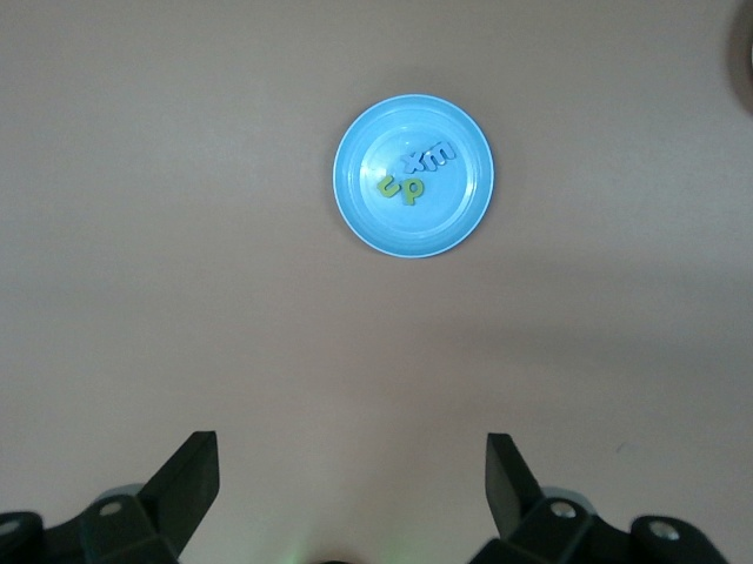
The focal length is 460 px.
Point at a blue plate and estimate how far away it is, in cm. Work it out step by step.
Location: (465, 217)
Edge pixels: (414, 94), (414, 257)
Size in the image = 257 - 94 = 163 px
True size ≈ 20.0 cm
Distance from the camera = focal length × true size / size in the image = 460 × 20.0 / 163 = 56.4 cm
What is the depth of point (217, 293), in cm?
63.3
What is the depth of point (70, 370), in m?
0.668
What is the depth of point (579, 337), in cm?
61.6
